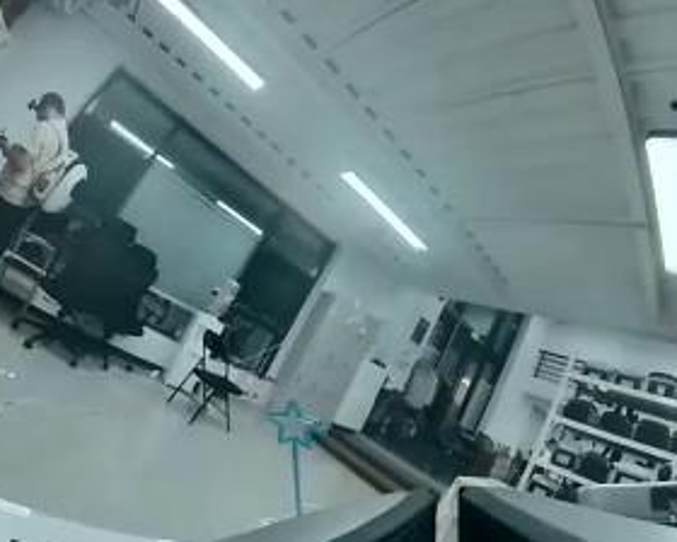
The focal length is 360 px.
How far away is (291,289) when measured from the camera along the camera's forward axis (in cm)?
545.8

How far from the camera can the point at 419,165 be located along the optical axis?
3330mm

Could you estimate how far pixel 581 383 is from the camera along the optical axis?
296.4 centimetres

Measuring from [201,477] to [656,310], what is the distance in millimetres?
4150

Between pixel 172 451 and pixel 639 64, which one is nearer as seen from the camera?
pixel 639 64

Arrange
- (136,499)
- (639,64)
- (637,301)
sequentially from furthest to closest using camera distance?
(637,301)
(136,499)
(639,64)

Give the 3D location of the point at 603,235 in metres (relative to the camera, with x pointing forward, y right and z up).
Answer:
(2.547, 2.187, 0.358)

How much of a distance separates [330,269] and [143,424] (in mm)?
3235

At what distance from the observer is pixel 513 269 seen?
3.979 m

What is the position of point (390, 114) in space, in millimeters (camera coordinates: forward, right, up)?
(2946, 387, 1300)

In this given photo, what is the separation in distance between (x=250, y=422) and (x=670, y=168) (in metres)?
4.362

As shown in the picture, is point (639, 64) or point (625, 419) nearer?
point (639, 64)

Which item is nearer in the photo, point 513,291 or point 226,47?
point 226,47

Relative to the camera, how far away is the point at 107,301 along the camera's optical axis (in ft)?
11.432

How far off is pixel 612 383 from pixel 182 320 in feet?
16.253

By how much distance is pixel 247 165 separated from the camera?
15.889 ft

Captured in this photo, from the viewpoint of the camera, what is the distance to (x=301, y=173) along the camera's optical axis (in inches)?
194.80

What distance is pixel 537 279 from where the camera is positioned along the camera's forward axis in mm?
3855

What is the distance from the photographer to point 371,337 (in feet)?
17.522

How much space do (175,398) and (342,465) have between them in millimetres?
2030

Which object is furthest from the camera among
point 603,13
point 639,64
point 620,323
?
point 620,323

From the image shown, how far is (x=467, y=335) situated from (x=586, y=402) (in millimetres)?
2291

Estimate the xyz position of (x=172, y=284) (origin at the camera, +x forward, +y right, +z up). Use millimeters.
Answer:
(4590, -2063, -136)
